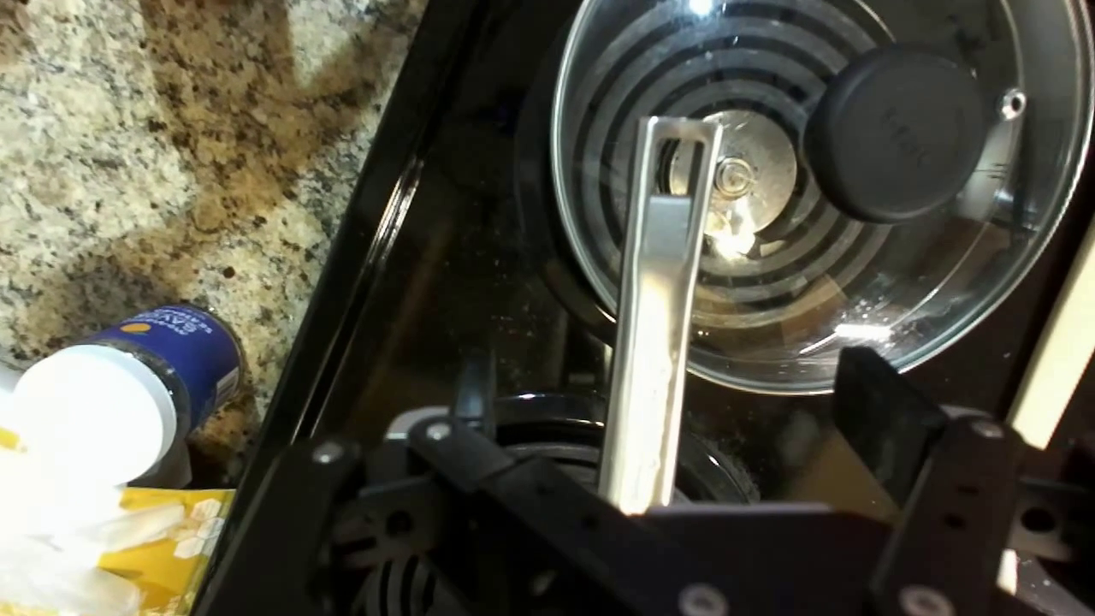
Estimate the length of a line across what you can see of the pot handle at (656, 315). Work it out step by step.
Physical size: about 2.0 cm
Edge pixels: (619, 311), (691, 320)
Size in pixels = sqrt((691 - 619)^2 + (320 - 311)^2) = 73 px
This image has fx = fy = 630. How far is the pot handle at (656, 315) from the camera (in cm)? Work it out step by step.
Depth = focal length * physical size / size in pixels = 630 * 2.0 / 73 = 17.3 cm
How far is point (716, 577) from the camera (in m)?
0.073
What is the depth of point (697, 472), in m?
0.313
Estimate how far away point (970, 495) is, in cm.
9.1
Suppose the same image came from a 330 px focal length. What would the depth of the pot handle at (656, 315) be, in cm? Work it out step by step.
Depth = focal length * physical size / size in pixels = 330 * 2.0 / 73 = 9.0 cm
